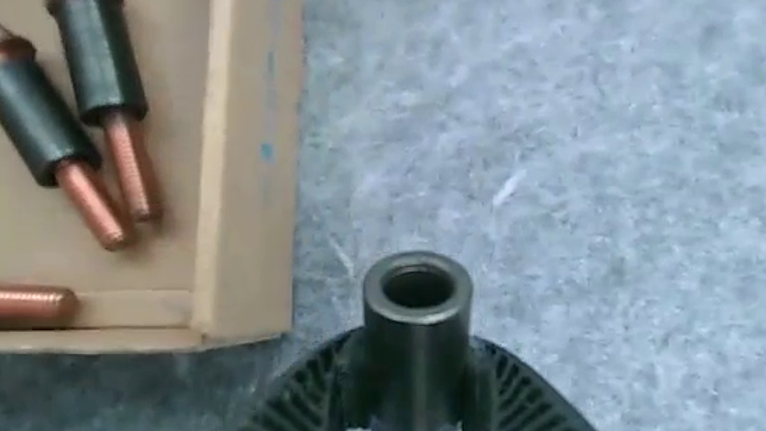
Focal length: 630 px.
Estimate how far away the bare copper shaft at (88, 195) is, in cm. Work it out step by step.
True size: about 2.9 cm
Endpoints: (65, 161), (124, 246)
Size in the image = sqrt((124 - 65)^2 + (246 - 161)^2) = 103 px
Distance from the camera = focal length * true size / size in the image = 630 * 2.9 / 103 = 17.7 cm
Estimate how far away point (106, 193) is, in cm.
18.2
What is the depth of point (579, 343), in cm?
17.7
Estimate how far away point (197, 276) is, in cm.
13.1
